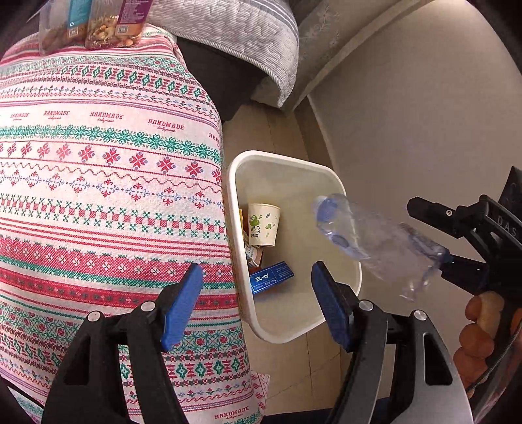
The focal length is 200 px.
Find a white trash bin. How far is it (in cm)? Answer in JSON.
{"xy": [294, 162], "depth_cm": 27.1}
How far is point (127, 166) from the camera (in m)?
0.156
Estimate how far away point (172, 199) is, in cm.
17.2
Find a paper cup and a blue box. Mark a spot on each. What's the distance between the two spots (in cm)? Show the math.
Paper cup: pixel (262, 223), depth ≈ 38.9 cm
Blue box: pixel (271, 277), depth ≈ 39.2 cm
Offset in the image plane ≈ 11.0 cm
Depth offset = 39.2 − 38.9 = 0.3 cm
Straight-line distance = √(offset in the image plane² + depth offset²) = √(11.0² + 0.3²) = 11.0 cm
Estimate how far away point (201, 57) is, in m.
0.294
